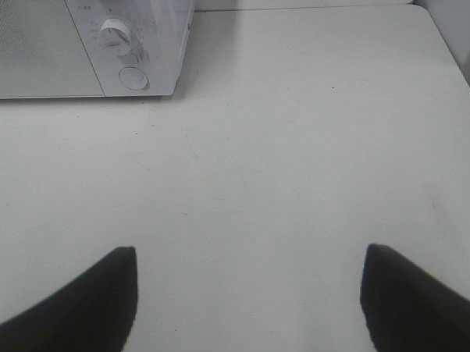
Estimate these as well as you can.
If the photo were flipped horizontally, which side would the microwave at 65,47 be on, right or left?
Right
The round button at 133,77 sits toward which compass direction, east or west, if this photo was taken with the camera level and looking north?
West
